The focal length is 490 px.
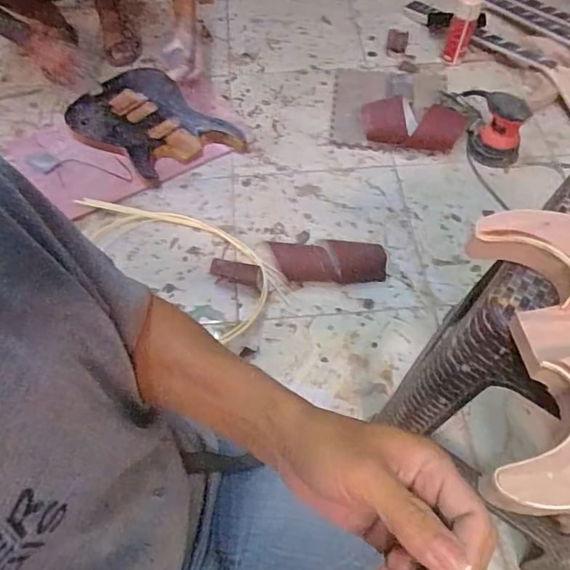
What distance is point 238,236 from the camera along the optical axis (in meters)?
1.11

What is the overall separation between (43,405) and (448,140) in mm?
1177

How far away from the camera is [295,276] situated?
1036mm

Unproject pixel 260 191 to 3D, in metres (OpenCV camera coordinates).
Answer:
(-0.058, -0.223, 1.181)

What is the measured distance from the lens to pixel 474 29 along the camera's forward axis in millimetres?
1375

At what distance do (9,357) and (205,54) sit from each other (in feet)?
4.65

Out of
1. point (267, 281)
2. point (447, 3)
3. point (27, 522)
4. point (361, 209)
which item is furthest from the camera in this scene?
point (447, 3)

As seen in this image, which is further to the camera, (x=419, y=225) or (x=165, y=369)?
(x=419, y=225)

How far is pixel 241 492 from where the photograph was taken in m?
0.58

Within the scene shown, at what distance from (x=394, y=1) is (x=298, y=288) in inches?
43.62

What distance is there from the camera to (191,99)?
132.7 centimetres

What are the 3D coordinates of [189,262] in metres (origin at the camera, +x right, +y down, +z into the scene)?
(-0.207, -0.050, 1.070)

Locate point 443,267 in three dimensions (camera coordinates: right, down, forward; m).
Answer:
(0.340, -0.037, 1.057)

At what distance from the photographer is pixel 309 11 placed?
1.57m

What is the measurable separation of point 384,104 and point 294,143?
24.4cm

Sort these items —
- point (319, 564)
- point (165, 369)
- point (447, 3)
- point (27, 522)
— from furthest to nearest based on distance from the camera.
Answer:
1. point (447, 3)
2. point (319, 564)
3. point (165, 369)
4. point (27, 522)

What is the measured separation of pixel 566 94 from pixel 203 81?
95.6 cm

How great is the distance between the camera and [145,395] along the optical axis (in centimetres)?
41.5

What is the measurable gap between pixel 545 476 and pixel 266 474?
330mm

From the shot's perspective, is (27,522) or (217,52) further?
(217,52)

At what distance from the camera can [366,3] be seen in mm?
1575

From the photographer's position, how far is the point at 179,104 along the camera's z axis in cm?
131.2

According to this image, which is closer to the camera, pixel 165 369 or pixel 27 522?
pixel 27 522
